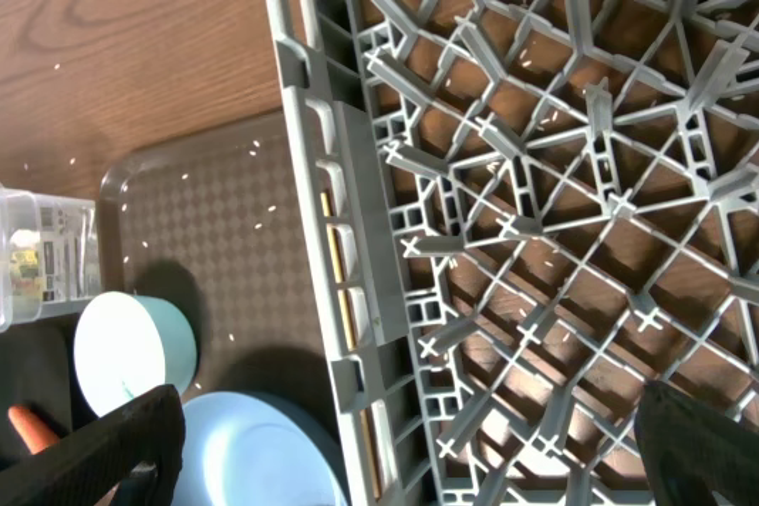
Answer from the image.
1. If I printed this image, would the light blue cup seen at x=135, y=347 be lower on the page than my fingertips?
no
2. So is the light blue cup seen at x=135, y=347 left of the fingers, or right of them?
left
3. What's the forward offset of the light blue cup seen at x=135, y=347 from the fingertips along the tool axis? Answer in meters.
0.29 meters
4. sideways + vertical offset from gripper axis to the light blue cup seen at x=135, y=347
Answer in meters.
left: 0.27 meters / down: 0.19 meters
